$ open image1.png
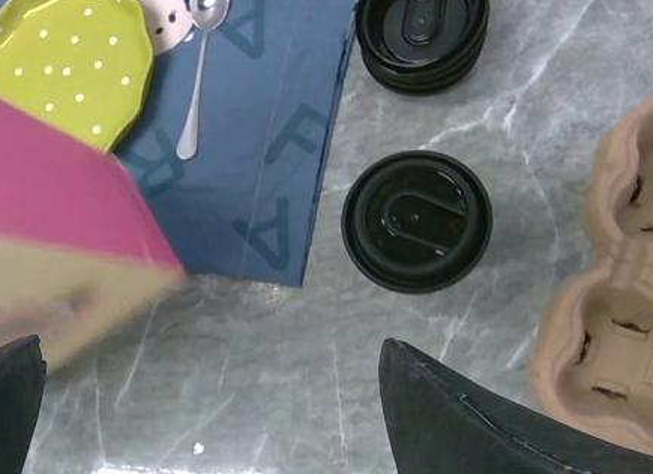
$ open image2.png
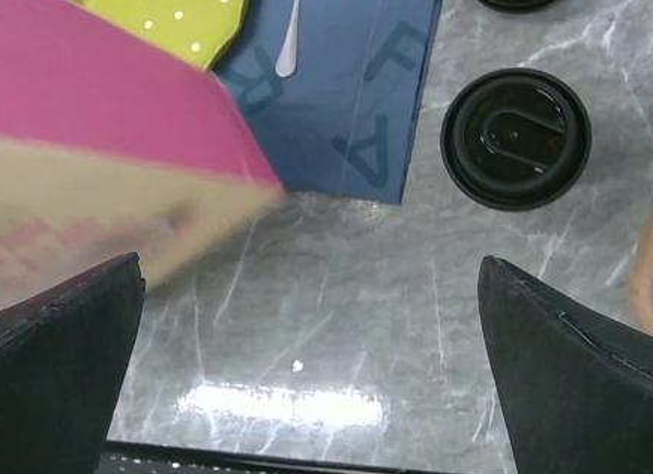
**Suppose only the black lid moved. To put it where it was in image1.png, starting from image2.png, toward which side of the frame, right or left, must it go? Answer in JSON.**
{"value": "left"}

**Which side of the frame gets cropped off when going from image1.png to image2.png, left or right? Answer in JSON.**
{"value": "right"}

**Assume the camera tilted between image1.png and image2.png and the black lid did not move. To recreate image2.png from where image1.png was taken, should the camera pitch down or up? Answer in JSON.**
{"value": "down"}

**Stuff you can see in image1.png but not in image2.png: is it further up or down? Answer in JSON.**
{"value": "up"}

